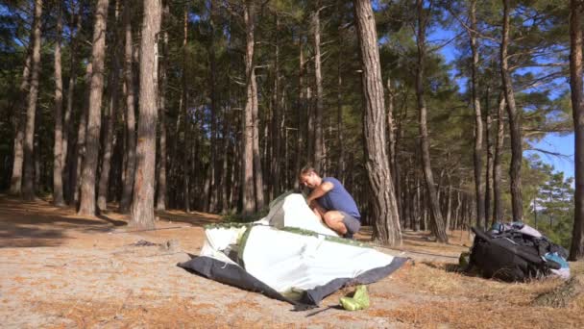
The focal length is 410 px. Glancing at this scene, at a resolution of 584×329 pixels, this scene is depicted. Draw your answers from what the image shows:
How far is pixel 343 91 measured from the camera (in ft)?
61.7

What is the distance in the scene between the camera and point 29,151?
45.4 ft

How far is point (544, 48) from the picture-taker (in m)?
11.9

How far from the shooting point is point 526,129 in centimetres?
1482

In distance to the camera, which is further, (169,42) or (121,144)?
(121,144)

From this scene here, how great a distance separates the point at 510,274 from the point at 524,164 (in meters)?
23.7

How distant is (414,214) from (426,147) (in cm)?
1386

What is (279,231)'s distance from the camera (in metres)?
3.62

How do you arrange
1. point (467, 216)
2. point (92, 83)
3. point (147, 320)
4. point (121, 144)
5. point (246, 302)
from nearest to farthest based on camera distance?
point (147, 320) < point (246, 302) < point (92, 83) < point (121, 144) < point (467, 216)

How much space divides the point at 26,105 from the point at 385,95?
15.6 metres

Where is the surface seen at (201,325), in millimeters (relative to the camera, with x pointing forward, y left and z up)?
(2268, 508, -900)

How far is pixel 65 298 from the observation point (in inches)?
97.8

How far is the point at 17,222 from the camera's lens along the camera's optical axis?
27.5 feet

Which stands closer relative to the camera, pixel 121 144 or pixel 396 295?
pixel 396 295

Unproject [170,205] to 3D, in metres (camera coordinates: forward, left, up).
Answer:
(28.72, 8.61, -2.89)

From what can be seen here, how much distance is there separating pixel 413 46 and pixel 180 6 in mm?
9335

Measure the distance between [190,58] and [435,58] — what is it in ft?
33.0

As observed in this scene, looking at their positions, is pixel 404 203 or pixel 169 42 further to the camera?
pixel 404 203

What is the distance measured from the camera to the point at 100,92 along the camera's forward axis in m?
10.5

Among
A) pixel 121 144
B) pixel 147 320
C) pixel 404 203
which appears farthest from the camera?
pixel 404 203

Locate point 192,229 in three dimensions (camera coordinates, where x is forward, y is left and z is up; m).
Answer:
(9.48, 2.32, -1.52)

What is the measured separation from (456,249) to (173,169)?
2123 centimetres

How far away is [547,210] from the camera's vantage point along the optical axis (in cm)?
5094
